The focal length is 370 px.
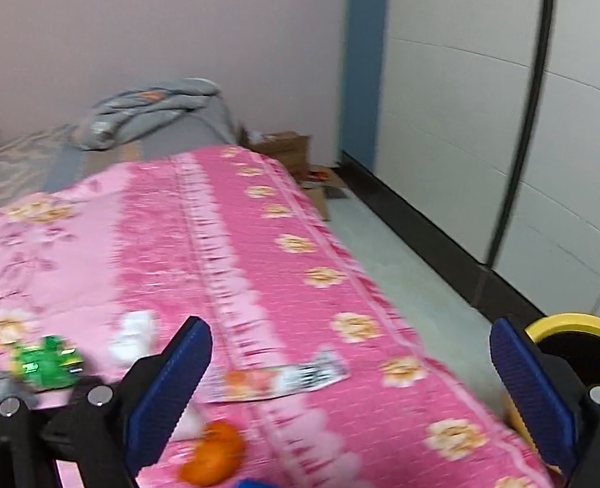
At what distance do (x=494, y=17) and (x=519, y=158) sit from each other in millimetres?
415

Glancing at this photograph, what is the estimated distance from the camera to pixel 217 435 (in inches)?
10.09

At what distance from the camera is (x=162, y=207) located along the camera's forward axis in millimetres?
607

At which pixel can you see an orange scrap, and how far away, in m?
(214,453), 0.242 m

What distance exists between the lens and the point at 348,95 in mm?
1686

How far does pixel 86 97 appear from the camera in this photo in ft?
4.51

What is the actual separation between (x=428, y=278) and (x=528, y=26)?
957 millimetres

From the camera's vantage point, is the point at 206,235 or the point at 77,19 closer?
the point at 206,235

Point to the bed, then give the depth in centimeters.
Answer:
(292, 271), 47.5 centimeters

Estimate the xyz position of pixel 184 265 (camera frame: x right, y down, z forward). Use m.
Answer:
(-0.158, 0.031, 0.482)

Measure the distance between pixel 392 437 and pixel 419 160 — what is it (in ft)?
3.85

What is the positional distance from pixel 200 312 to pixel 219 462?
198 mm

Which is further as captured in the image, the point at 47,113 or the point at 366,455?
the point at 47,113

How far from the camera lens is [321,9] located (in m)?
1.49

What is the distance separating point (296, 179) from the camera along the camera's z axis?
5.381 ft

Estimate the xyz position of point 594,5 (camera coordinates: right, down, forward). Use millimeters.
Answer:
(628, -521, 470)

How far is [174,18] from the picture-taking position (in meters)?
1.32

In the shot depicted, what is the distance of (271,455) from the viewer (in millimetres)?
265

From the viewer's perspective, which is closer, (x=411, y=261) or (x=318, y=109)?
(x=411, y=261)
